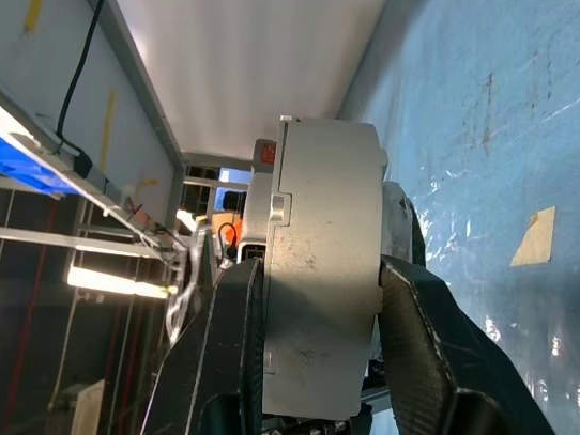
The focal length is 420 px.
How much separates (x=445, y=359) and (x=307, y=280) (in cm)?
3.3

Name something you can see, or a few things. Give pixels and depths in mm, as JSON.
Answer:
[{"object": "motor housing", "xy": [321, 263], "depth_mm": 90}]

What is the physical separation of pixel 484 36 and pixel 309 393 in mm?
287

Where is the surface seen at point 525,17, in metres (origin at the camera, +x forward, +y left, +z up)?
(0.246, -0.132, 0.112)

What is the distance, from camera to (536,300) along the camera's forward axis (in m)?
0.194

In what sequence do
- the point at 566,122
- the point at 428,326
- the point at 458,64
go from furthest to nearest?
the point at 458,64 > the point at 566,122 > the point at 428,326

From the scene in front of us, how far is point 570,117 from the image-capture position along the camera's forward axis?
0.193 m

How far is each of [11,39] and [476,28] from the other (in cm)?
49.2

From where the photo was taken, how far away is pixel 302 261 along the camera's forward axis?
9.0 centimetres

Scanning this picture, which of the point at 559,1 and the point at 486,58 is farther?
the point at 486,58

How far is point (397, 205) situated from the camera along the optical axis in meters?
0.117

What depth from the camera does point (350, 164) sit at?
9.8 cm

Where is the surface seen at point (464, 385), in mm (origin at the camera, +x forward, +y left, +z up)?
(61, -25, -24)

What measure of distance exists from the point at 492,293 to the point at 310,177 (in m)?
0.174

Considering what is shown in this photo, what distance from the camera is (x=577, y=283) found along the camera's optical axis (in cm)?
17.2

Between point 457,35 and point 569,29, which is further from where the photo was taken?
point 457,35

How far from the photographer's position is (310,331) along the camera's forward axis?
0.090 metres

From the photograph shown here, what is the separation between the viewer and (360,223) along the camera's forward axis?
3.64 inches
